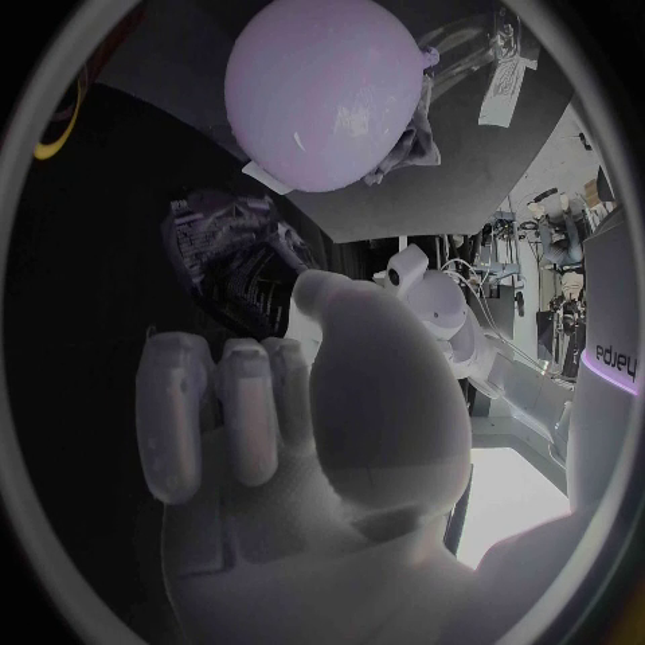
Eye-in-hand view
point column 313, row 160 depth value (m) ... 0.120
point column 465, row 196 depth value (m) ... 0.334
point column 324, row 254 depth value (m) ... 1.492
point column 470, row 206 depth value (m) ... 0.359
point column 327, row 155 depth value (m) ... 0.116
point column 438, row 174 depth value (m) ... 0.295
